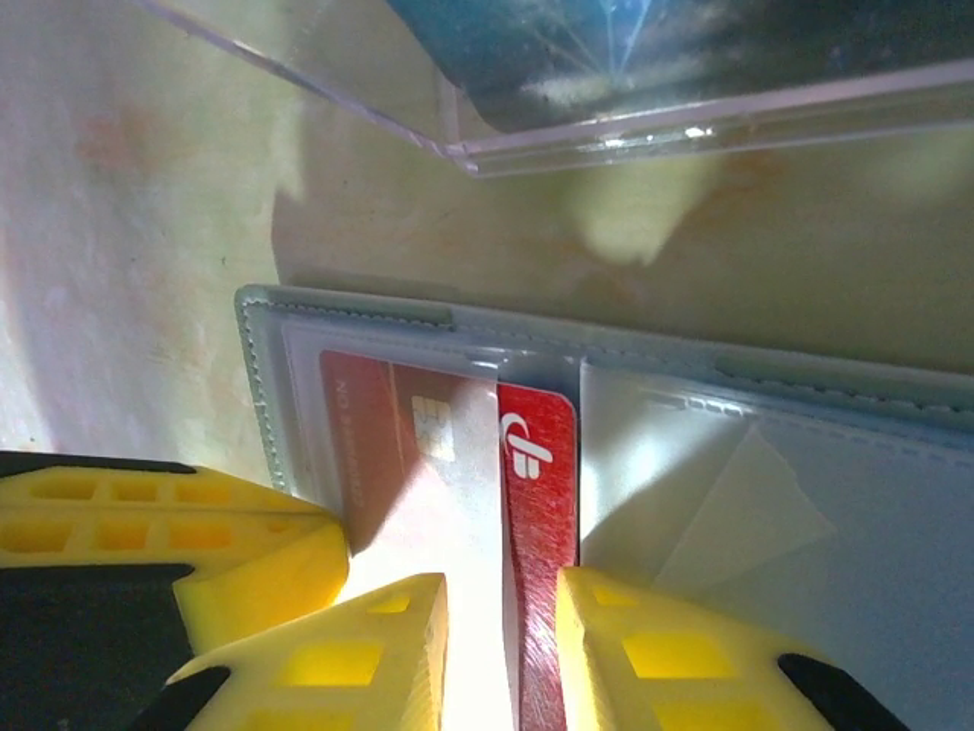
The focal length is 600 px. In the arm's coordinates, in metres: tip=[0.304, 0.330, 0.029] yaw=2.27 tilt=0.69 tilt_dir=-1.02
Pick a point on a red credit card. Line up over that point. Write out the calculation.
Red credit card: at (539, 437)
Going straight down, the gripper lands at: (527, 576)
Offset right in the image ≈ 0.003 m
Offset up in the image ≈ 0.026 m
Image right, in the arm's axes = (cos(yaw), sin(yaw)) = (cos(2.27), sin(2.27)) = (-0.644, 0.765)
Image up, in the arm's axes = (-sin(yaw), cos(yaw)) = (-0.765, -0.644)
Move = offset right × image right + offset up × image up = 0.003 × (-0.644, 0.765) + 0.026 × (-0.765, -0.644) = (-0.022, -0.014) m
Goal = tip + move = (0.304, 0.330) + (-0.022, -0.014) = (0.282, 0.316) m
Distance to move = √((-0.022)² + (-0.014)²) = 0.026 m
Lined up before the move (within 0.02 m)? 0.026 ≥ 0.02, so no
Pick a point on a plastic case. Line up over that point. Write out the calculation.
Plastic case: at (498, 84)
Going straight down, the gripper lands at: (527, 576)
Offset right in the image ≈ 0.003 m
Offset up in the image ≈ 0.073 m
Image right, in the arm's axes = (cos(yaw), sin(yaw)) = (cos(2.27), sin(2.27)) = (-0.644, 0.765)
Image up, in the arm's axes = (-sin(yaw), cos(yaw)) = (-0.765, -0.644)
Move = offset right × image right + offset up × image up = 0.003 × (-0.644, 0.765) + 0.073 × (-0.765, -0.644) = (-0.058, -0.045) m
Goal = tip + move = (0.304, 0.330) + (-0.058, -0.045) = (0.246, 0.285) m
Distance to move = √((-0.058)² + (-0.045)²) = 0.073 m
Lined up before the move (within 0.02 m)? 0.073 ≥ 0.02, so no
